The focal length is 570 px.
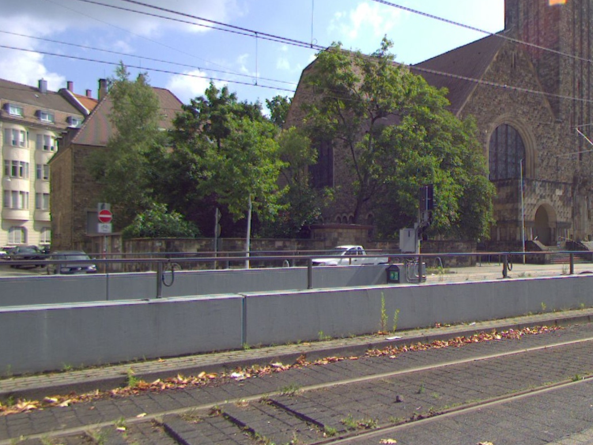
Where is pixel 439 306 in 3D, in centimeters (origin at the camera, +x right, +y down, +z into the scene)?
(227, 129, 873)

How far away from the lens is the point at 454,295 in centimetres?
894

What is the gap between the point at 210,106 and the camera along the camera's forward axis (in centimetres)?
3937

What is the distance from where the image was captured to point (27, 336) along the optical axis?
6.07 meters

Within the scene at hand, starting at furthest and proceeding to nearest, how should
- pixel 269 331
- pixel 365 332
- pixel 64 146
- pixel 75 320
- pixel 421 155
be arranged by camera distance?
pixel 64 146 → pixel 421 155 → pixel 365 332 → pixel 269 331 → pixel 75 320

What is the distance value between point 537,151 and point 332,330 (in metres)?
50.1

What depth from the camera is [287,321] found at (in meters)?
7.48

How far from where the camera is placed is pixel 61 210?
5209 centimetres

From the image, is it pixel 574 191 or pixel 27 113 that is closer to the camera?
pixel 574 191

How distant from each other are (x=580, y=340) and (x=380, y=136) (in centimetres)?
2617

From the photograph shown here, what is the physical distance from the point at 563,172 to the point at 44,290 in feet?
169

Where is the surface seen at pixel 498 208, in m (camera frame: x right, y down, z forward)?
(17.13, -1.17, 46.17)

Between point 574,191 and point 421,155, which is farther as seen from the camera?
point 574,191

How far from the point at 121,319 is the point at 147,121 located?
42.0 metres

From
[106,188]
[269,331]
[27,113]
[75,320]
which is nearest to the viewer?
[75,320]

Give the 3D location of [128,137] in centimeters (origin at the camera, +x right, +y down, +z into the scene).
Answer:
(-1231, -610, 4528)

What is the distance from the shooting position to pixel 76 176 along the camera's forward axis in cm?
4889

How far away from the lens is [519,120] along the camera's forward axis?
50.7 metres

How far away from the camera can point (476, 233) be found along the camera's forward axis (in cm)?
3845

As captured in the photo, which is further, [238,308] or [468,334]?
[468,334]

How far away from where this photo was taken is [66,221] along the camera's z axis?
50.0 m

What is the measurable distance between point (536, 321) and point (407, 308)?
2.48 m

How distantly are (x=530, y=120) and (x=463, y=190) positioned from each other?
19.1 metres
